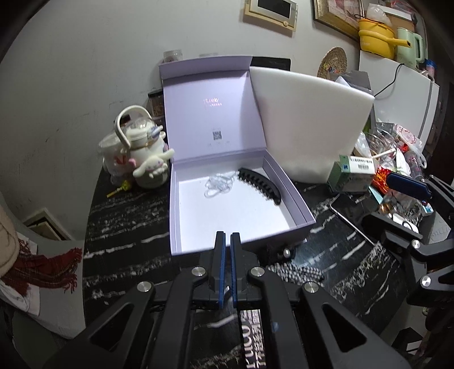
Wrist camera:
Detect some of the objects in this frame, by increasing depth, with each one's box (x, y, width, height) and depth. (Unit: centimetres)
white foam board: [250, 67, 124, 116], 30.6 cm
green white small box: [328, 155, 47, 37], 31.3 cm
white kettle: [115, 105, 59, 83], 32.9 cm
white plush toy: [129, 149, 46, 30], 33.5 cm
black hair claw clip: [238, 167, 43, 38], 36.3 cm
lavender gift box: [159, 56, 156, 199], 37.7 cm

